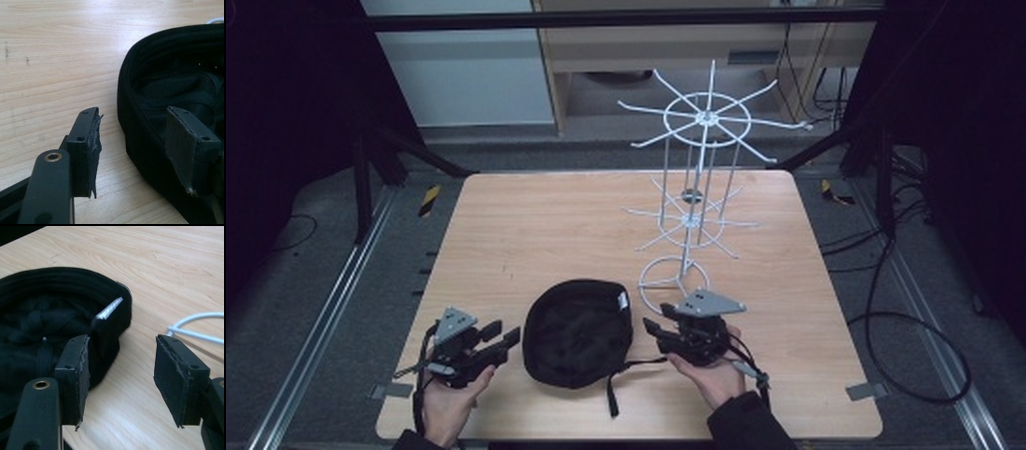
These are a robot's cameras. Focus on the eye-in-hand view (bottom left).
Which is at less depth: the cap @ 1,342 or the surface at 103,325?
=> surface at 103,325
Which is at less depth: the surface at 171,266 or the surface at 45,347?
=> surface at 45,347
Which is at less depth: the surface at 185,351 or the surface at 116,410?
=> surface at 185,351
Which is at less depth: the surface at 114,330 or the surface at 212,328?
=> surface at 114,330
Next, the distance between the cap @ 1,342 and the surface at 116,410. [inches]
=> 5.7
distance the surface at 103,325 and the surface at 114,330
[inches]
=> 0.8
